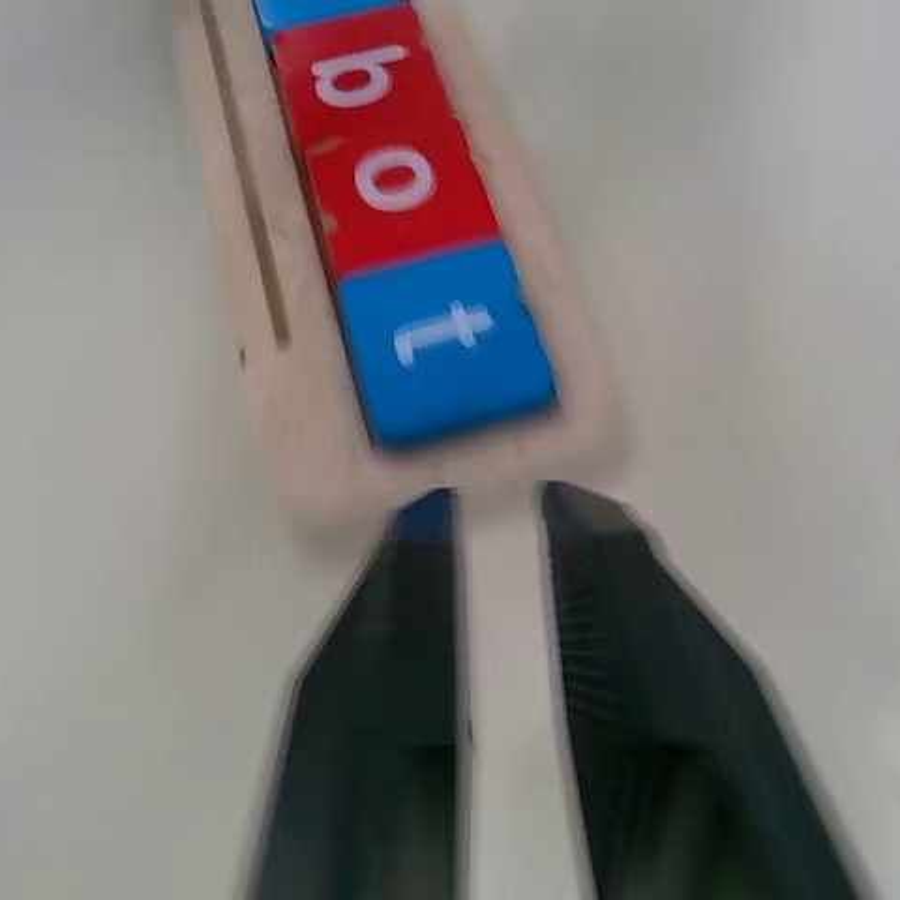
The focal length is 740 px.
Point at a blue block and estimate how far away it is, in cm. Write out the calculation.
Pixel: (445, 347)
Endpoints: (355, 368), (530, 321)
Apparent size = sqrt((530 - 355)**2 + (368 - 321)**2) = 181 px
Physical size ~ 2.9 cm
Depth = focal length * physical size / apparent size = 740 * 2.9 / 181 = 11.9 cm
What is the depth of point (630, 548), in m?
0.075
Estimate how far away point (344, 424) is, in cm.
12.1
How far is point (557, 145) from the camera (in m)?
0.154
